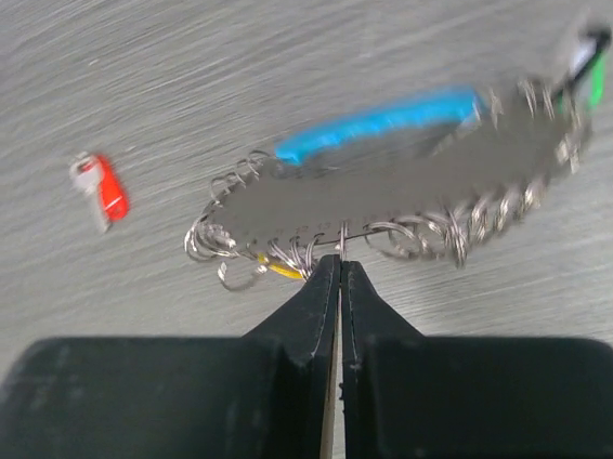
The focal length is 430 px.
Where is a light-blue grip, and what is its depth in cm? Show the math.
Pixel: (452, 104)
Opposite edges: (276, 151), (480, 98)
Size in pixels = √((480 − 276)² + (151 − 98)²) = 211 px
Real size ≈ 12.4 cm
Depth = focal length × real size ÷ size in pixels = 430 × 12.4 ÷ 211 = 25.3 cm
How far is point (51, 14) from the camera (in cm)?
28.8
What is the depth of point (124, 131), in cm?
28.7
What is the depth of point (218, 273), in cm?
28.3
